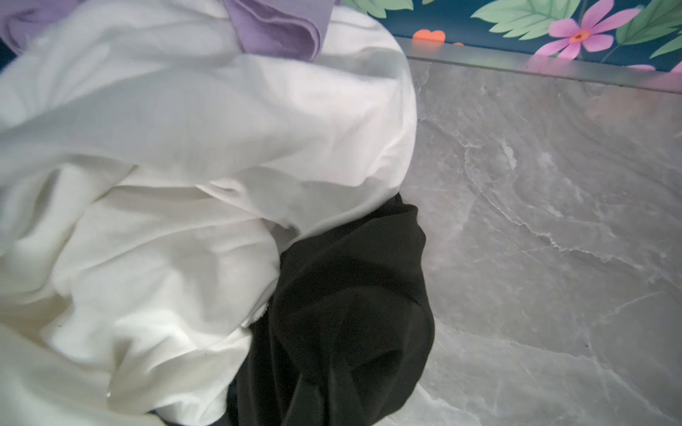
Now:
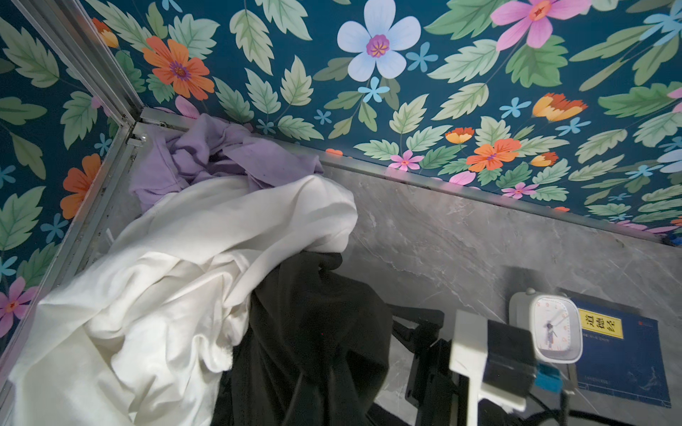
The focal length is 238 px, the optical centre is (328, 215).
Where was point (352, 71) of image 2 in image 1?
out of view
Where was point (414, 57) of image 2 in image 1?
out of view
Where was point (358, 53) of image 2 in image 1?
out of view
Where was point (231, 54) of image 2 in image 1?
out of view
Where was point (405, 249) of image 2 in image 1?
[577, 209]
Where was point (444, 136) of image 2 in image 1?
out of view
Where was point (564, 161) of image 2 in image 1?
out of view
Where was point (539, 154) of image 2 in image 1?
out of view
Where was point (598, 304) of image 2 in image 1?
out of view
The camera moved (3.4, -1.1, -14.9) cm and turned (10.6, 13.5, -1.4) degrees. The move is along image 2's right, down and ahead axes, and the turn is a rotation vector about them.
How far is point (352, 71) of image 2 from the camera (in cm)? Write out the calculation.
In image 1: out of view, so can't triangulate
Estimated depth ≈ 29.0 cm
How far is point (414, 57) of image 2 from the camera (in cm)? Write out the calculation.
In image 1: out of view, so can't triangulate
Estimated depth ≈ 26.5 cm
